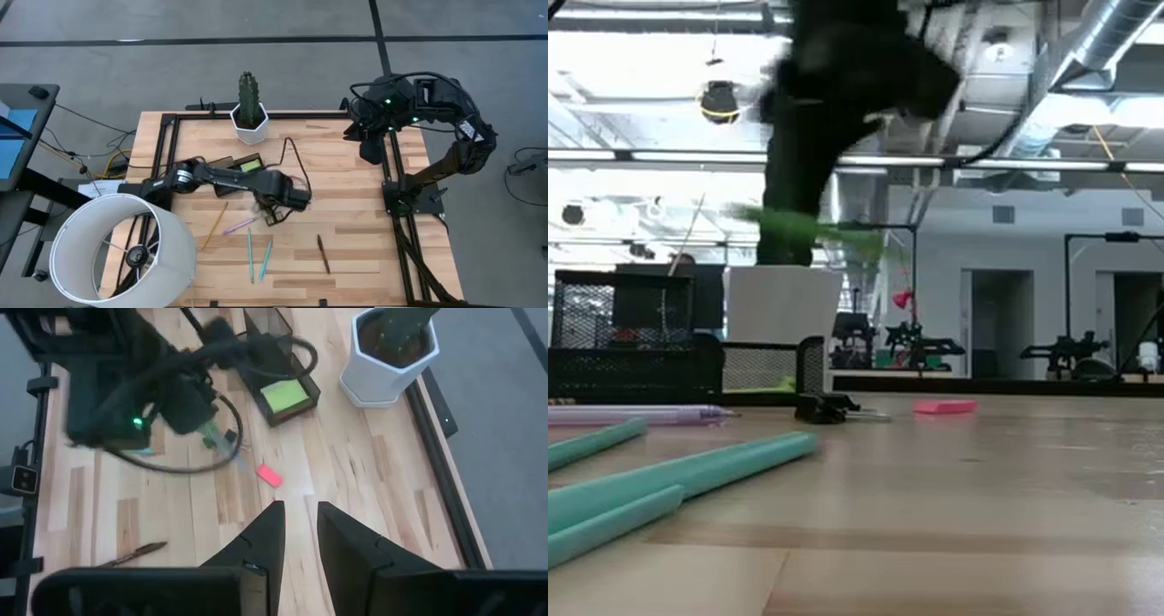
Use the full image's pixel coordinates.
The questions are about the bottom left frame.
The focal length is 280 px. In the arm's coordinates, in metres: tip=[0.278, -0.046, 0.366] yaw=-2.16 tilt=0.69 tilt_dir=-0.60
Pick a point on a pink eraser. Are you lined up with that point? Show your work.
Pink eraser: at (269, 475)
Going straight down, the gripper lands at: (278, 546)
Offset right in the picture ~ -0.016 m
Offset up in the picture ~ 0.125 m
Picture right, in the arm's axes = (cos(yaw), sin(yaw)) = (cos(-2.16), sin(-2.16)) = (-0.556, -0.831)
Picture up, in the arm's axes = (-sin(yaw), cos(yaw)) = (0.831, -0.556)
Move = offset right * picture right + offset up * picture up = -0.016 * (-0.556, -0.831) + 0.125 * (0.831, -0.556) = (0.113, -0.056) m
Goal = tip + move = (0.278, -0.046) + (0.113, -0.056) = (0.391, -0.102) m
Length of the move = sqrt(0.113**2 + (-0.056)**2) = 0.126 m
Lined up (within 0.02 m)? 0.126 >= 0.02, so no
